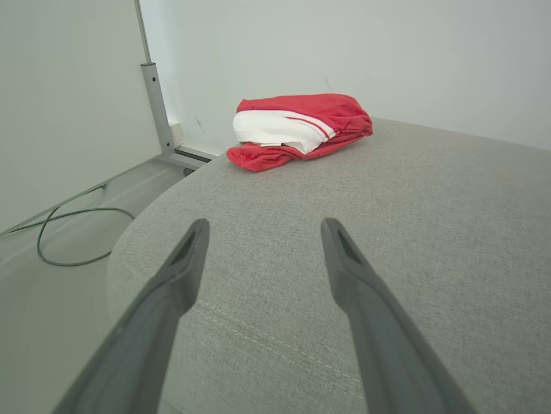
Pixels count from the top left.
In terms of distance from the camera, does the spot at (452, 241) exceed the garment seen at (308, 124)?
nope
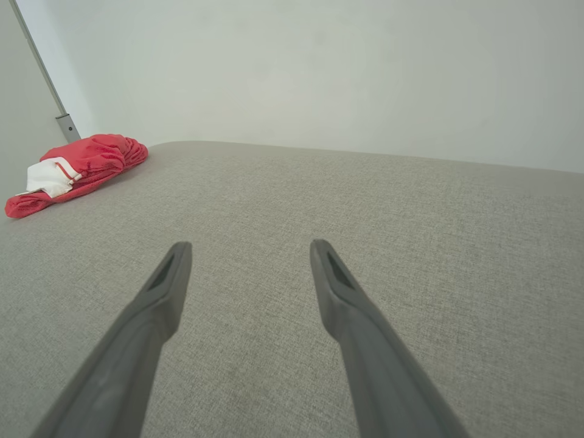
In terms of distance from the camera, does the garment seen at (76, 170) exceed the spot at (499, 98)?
nope
